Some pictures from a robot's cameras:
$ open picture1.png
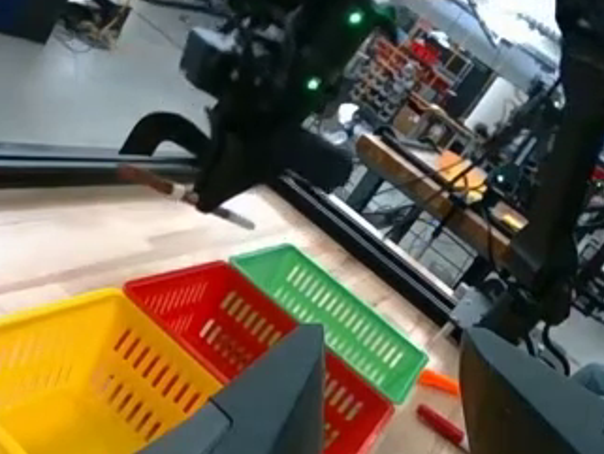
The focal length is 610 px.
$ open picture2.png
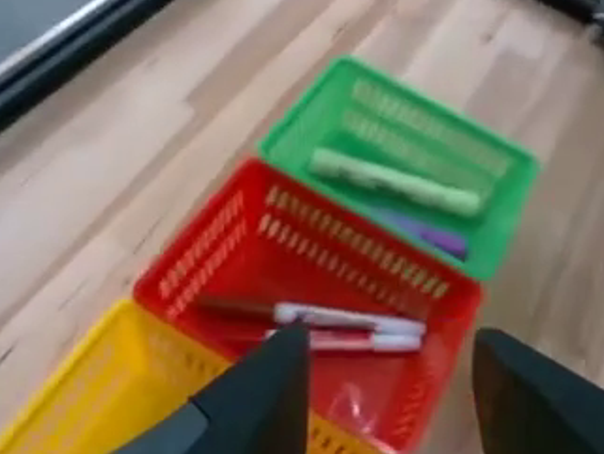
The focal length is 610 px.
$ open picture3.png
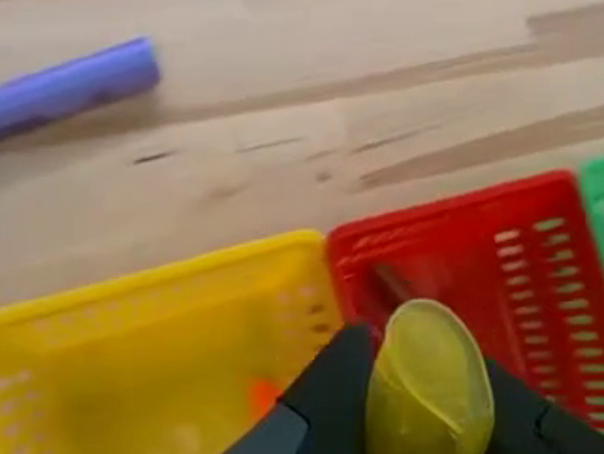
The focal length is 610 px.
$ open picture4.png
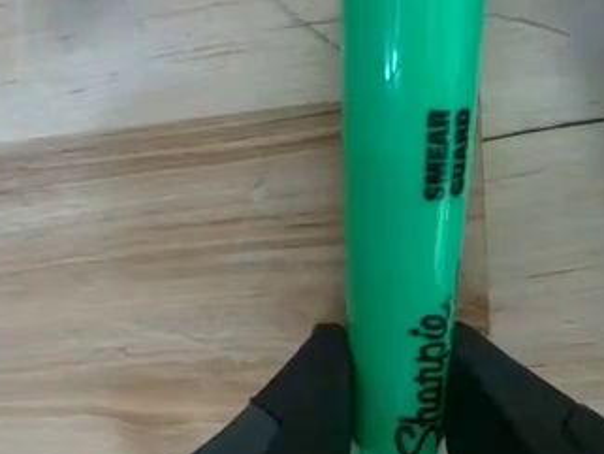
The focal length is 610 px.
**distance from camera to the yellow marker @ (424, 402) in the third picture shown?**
Around 2.7 inches

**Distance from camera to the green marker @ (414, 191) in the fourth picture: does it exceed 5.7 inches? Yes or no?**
No

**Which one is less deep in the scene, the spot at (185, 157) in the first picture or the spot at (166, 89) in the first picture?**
The spot at (185, 157) in the first picture

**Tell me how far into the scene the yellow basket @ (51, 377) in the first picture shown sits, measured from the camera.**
Around 11.7 inches

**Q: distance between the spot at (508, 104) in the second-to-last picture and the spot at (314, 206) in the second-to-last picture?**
Around 4.6 inches

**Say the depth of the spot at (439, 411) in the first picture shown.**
Around 21.5 inches

